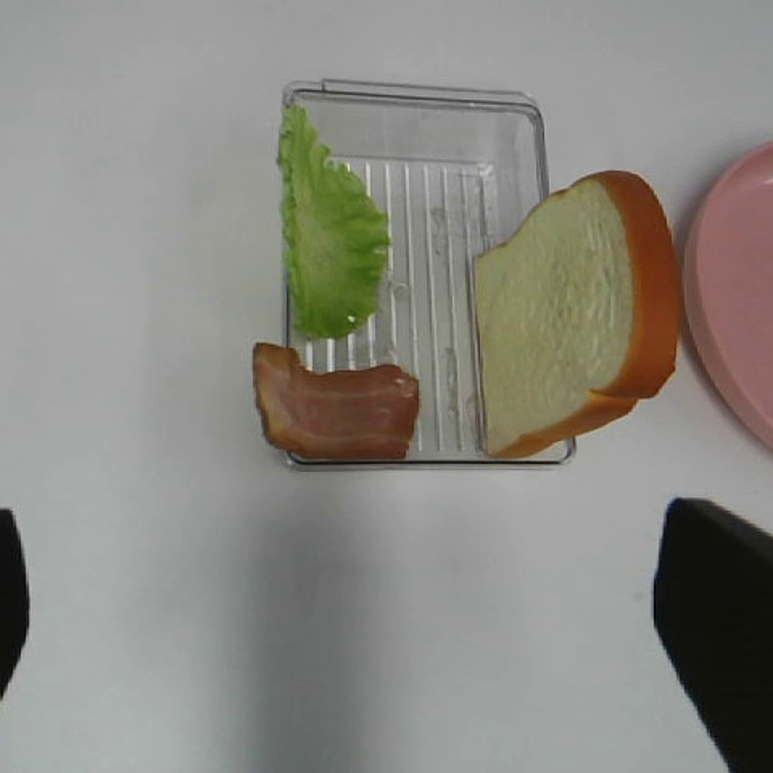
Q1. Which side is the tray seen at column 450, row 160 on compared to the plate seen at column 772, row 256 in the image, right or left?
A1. Left.

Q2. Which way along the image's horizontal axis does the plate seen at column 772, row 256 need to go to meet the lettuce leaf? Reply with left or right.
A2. Left.

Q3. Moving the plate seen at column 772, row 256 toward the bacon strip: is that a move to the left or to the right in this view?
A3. Left.

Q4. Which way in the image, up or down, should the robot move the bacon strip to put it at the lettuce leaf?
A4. Up.

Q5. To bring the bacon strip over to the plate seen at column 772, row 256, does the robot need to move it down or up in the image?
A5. Up.

